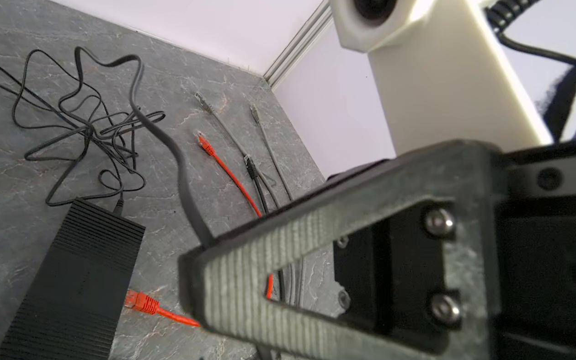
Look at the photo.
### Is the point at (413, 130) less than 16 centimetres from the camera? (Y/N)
Y

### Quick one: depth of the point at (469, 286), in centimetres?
7.6

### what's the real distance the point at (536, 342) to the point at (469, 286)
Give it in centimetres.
1.8

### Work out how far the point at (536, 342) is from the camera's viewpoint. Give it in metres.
0.073

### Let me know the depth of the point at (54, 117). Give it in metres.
0.321

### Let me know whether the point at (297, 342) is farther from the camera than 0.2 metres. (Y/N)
N

